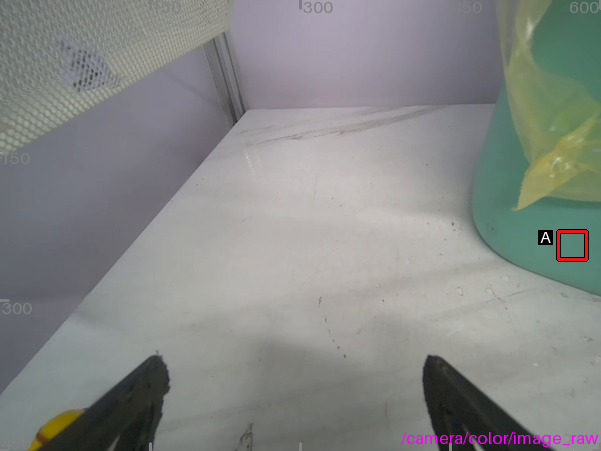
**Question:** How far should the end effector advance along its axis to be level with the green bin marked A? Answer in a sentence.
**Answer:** The forward distance from the fingertips along the gripper's pointing direction to the green bin marked A is 2.4 inches.

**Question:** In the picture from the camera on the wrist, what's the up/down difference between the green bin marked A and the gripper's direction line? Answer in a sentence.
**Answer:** Looking through the wrist camera, the vertical separation between the gripper's forward line and the green bin marked A is 0.5 inches up.

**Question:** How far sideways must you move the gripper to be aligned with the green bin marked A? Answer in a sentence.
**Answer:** In the left-right direction, the green bin marked A is displaced from the claw by 6.2 inches to the right.

